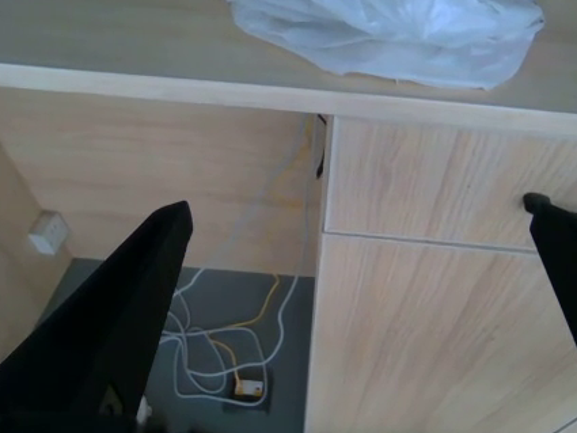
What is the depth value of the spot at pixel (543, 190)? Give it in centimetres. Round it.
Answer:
approximately 32 centimetres
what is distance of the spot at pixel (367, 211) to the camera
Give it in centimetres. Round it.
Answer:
approximately 36 centimetres
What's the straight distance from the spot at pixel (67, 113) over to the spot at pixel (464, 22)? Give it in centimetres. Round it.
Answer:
approximately 87 centimetres
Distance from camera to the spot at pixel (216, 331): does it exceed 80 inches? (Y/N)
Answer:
N
